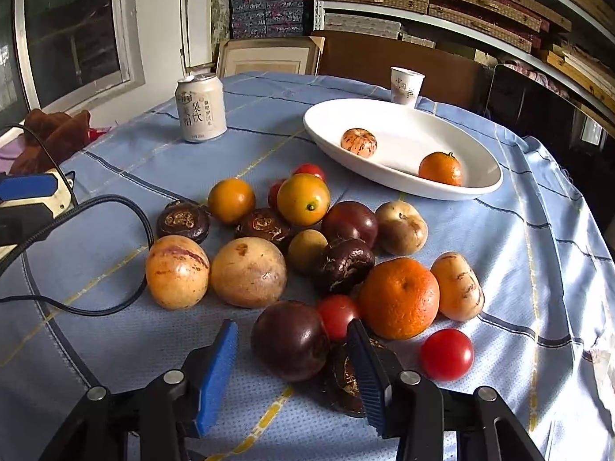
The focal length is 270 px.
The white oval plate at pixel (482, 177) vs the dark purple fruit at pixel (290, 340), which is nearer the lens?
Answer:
dark purple fruit
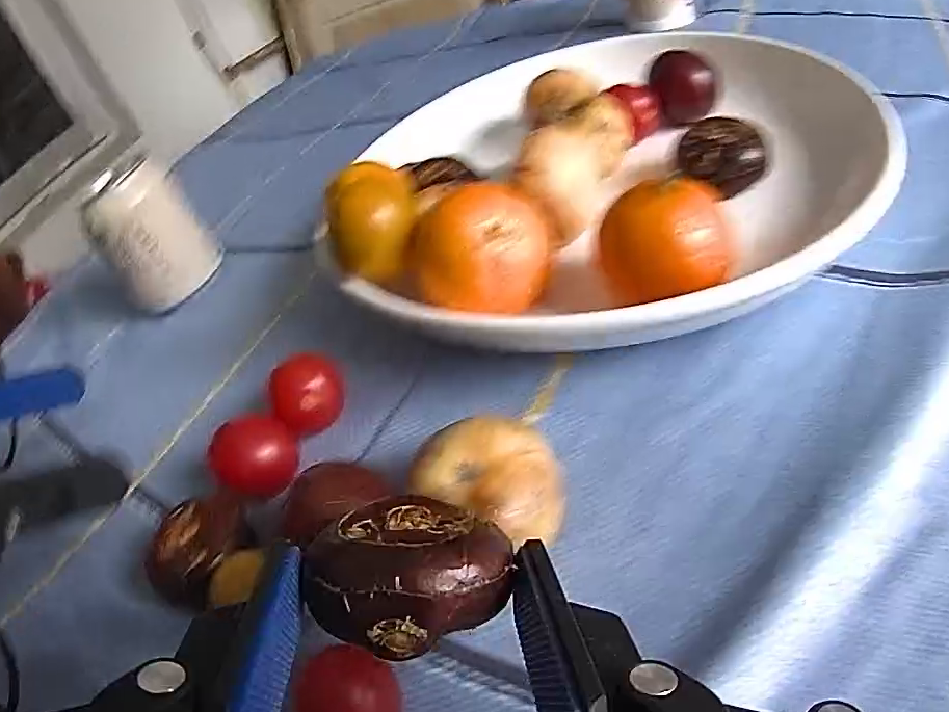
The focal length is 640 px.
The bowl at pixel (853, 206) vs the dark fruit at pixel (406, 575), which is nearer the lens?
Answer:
dark fruit
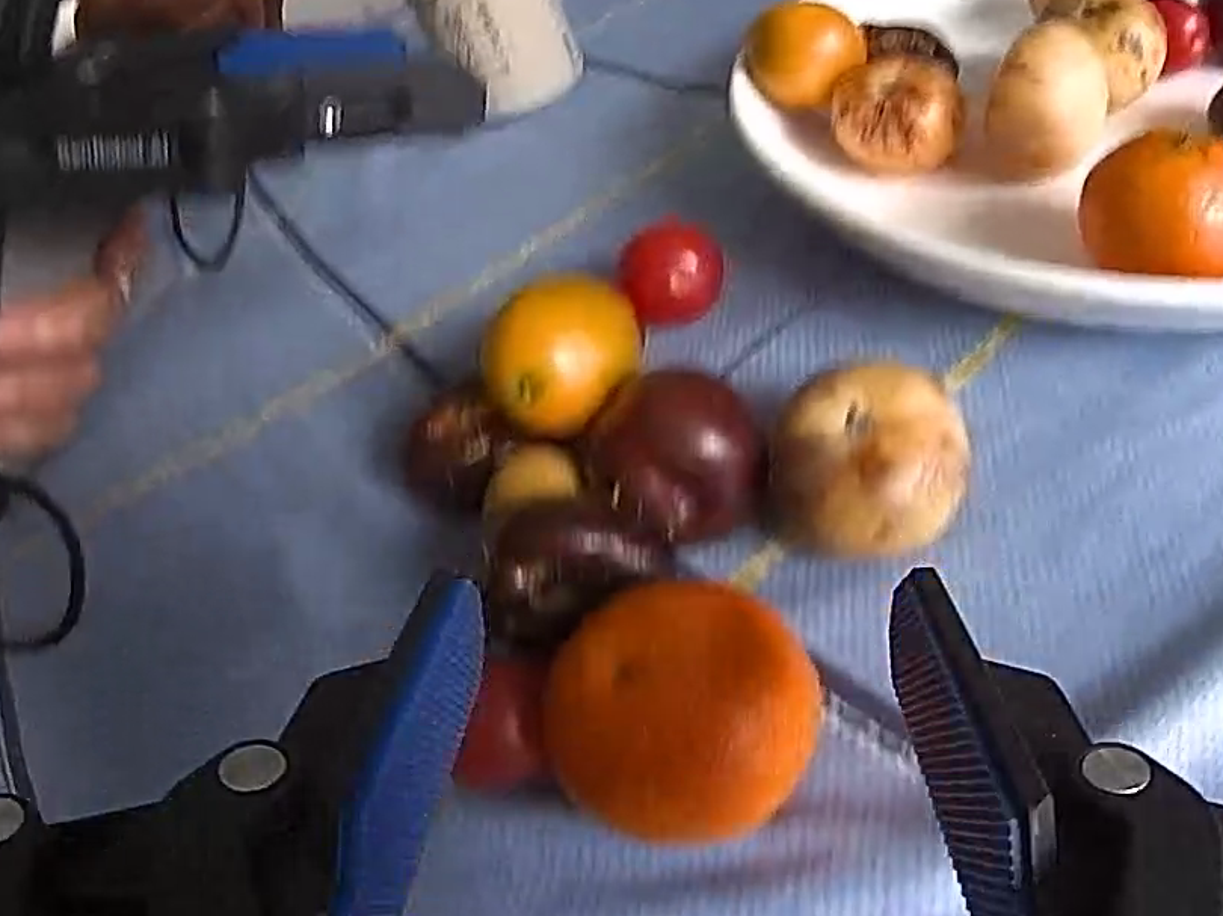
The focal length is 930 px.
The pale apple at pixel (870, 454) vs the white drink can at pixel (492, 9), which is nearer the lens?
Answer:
pale apple
